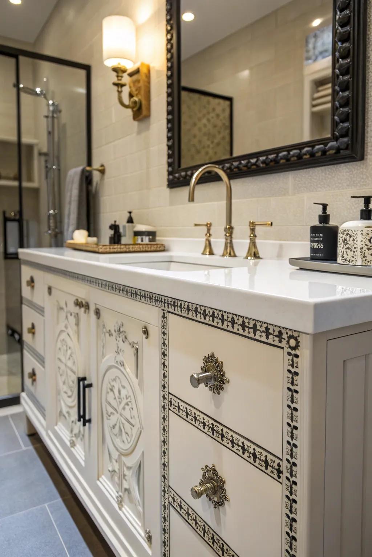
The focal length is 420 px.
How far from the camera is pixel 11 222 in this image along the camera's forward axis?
7.70 ft

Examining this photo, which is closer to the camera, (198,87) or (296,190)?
(296,190)

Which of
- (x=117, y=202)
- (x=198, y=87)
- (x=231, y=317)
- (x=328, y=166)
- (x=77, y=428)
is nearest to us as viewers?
(x=231, y=317)

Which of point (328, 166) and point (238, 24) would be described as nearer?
point (328, 166)

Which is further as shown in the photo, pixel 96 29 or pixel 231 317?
pixel 96 29

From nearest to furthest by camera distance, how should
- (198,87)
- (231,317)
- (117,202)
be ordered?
(231,317) < (198,87) < (117,202)

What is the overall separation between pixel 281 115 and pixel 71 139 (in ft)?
5.38

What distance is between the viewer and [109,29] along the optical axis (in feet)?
6.25

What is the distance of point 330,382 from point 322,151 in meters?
0.75

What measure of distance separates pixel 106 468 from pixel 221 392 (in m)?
0.64

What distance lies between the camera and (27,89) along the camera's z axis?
2.37m

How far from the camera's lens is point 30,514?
4.66 ft

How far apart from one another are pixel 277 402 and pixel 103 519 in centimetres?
84

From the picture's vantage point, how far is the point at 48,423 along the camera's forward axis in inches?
63.5

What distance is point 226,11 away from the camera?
4.64ft

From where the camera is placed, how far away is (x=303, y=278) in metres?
0.75

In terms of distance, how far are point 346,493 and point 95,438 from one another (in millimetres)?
790

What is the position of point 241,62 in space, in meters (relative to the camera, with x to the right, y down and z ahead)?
(0.18, -0.70, 1.37)

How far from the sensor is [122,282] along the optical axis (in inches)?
37.9

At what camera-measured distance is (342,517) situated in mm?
579

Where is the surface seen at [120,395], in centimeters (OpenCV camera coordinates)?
(-16, 29, 104)

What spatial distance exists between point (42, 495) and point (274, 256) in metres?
1.18

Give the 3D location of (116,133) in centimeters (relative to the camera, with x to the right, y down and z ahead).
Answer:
(-37, -76, 223)
